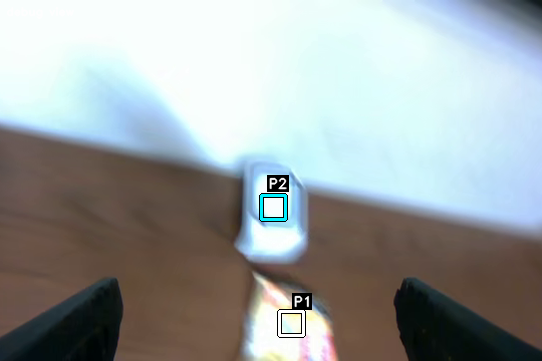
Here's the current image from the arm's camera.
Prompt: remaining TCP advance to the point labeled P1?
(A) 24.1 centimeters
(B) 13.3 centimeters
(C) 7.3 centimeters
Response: A

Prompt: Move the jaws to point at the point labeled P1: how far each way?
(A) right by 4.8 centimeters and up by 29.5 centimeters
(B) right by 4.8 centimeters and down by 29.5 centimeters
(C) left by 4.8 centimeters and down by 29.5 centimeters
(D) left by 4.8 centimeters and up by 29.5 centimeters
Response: B

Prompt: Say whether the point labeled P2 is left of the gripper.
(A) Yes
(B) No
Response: B

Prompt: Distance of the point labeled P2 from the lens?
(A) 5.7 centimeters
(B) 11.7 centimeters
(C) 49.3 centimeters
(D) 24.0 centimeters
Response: C

